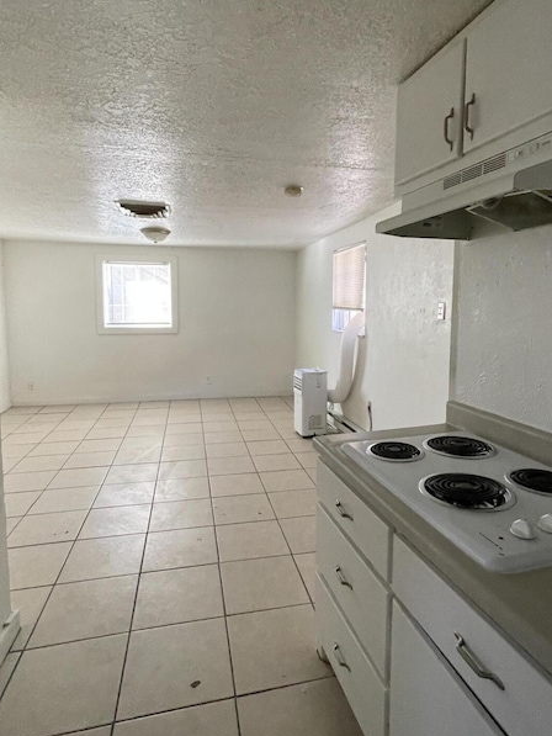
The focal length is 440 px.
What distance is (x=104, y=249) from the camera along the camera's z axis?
5.80 m

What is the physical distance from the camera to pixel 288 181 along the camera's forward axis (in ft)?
9.25

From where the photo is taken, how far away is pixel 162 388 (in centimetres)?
621

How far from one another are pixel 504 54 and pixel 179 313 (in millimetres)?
5383

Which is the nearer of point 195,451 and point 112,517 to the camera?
point 112,517

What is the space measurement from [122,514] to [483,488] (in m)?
2.47

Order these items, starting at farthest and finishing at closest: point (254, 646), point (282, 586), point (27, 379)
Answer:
1. point (27, 379)
2. point (282, 586)
3. point (254, 646)

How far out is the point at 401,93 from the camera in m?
1.53

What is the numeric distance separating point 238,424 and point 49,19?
4126mm

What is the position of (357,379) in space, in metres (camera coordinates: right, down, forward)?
(0.79, 0.09, 4.17)

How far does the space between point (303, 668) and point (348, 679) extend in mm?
308

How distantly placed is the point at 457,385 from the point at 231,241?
415cm

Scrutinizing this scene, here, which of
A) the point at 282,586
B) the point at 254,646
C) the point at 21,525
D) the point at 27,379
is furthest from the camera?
the point at 27,379

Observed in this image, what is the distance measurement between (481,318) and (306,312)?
435 centimetres

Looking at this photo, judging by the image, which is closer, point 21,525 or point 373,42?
point 373,42

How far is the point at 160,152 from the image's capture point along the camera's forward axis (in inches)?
90.7

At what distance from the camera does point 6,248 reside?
18.3ft

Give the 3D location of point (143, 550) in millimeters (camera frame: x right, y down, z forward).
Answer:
(-728, 1003, 2529)

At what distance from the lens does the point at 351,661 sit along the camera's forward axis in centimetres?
141

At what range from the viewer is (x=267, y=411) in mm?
5628

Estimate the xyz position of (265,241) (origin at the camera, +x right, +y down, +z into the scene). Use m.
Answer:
(-0.12, -1.56, 5.31)

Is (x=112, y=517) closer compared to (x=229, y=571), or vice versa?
(x=229, y=571)

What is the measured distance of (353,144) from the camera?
214cm
